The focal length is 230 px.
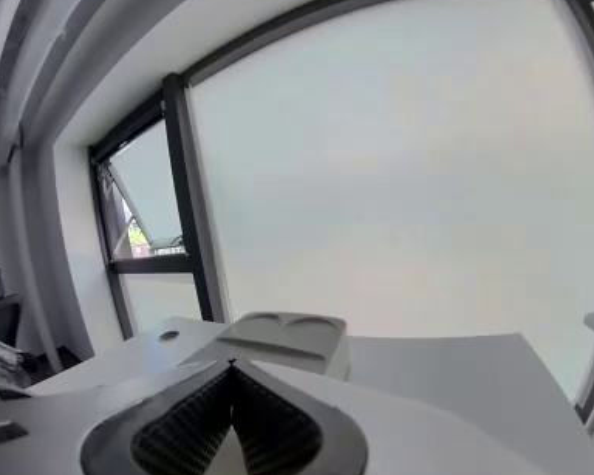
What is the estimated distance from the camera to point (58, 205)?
3.080 ft

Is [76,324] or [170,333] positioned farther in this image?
[76,324]

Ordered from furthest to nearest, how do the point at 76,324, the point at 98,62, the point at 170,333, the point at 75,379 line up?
the point at 76,324
the point at 98,62
the point at 170,333
the point at 75,379

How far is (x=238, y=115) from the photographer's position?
854 millimetres

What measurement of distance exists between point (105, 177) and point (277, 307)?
1406mm

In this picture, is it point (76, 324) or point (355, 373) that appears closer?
point (355, 373)

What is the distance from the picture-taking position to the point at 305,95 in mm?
766

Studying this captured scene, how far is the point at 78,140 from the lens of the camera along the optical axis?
0.984 meters

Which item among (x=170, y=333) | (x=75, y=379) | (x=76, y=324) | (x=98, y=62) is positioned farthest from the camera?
(x=76, y=324)

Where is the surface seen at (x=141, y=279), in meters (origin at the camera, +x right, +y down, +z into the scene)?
(-0.937, 0.258, 1.196)

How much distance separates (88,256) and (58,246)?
26.9cm

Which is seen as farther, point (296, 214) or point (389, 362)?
point (296, 214)

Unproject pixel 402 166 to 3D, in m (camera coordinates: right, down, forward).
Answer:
(0.329, -0.215, 0.710)

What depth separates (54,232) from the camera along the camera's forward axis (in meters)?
1.024

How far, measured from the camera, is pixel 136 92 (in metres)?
0.841

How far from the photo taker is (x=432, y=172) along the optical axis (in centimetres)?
68.6

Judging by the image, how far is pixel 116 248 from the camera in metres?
1.255

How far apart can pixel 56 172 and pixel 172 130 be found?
91.8 centimetres

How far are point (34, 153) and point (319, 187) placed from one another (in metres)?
2.278

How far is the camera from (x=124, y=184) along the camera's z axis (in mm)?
1253

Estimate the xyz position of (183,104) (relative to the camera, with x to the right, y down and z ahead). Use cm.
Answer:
(-47.1, -60.4, 87.2)

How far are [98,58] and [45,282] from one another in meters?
1.769

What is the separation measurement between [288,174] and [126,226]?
1.258 meters
